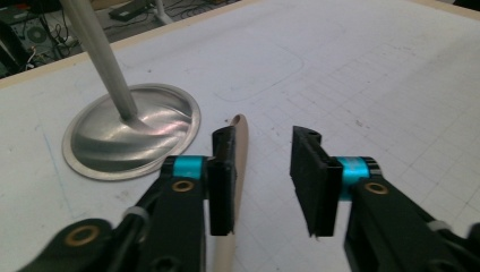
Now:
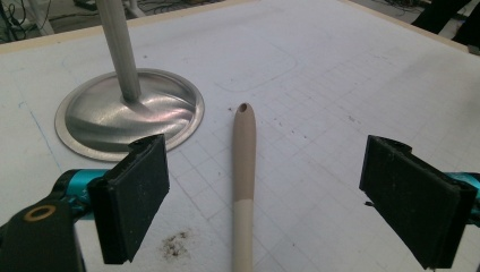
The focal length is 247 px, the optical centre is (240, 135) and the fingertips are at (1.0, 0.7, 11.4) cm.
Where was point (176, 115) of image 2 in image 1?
[175, 127]
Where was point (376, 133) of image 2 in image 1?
[386, 138]
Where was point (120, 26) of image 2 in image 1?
[104, 52]
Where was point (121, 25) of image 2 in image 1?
[105, 51]
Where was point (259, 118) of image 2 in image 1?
[256, 129]
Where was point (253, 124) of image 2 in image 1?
[245, 136]
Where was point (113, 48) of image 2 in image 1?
[102, 72]
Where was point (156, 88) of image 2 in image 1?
[160, 102]
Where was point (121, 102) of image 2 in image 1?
[119, 120]
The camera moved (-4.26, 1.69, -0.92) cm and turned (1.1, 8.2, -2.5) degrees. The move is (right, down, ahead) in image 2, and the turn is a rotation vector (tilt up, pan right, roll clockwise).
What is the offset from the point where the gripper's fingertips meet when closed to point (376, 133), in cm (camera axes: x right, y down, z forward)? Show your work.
In image 1: (386, 138)
Lens distortion: small
Without the rotation = (386, 138) rotated by (-1.1, -8.2, 2.5) degrees = (341, 148)
Shift in x = 341 - 376 = -35 px
Pixels from centre = 341 - 240 = 101 px
Depth = (focal length · move right - pixels from centre · move ahead) / shift = (247 · (-4.26) - 101 · (-0.92)) / (-35) = (-1052.22 - (-92.92)) / (-35) = -959.3 / (-35) = 27.4 cm
Right of the camera ≈ 15.3 cm
Down from the camera ≈ -0.3 cm
From the fingertips = (right, down, depth) - fingertips = (15.3, -0.3, 27.4) - (1.0, 0.7, 11.4) = (14.3, -1.0, 16.0) cm
Would the fingertips close on that exact spot? no
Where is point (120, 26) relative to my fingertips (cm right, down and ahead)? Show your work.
In image 1: (104, 52)
Lens distortion: small
Without the rotation = (104, 52) rotated by (-1.1, -8.2, 2.5) degrees = (59, 42)
Shift in x = 59 - 120 = -61 px
Pixels from centre = 59 - 240 = -181 px
Depth = (focal length · move right - pixels from centre · move ahead) / shift = (247 · (-4.26) - (-181) · (-0.92)) / (-61) = (-1052.22 - 166.52) / (-61) = -1218.74 / (-61) = 20.0 cm
Right of the camera ≈ -9.8 cm
Down from the camera ≈ -9.0 cm
From the fingertips = (right, down, depth) - fingertips = (-9.8, -9.0, 20.0) - (1.0, 0.7, 11.4) = (-10.8, -9.7, 8.6) cm
Would the fingertips close on that exact spot? no
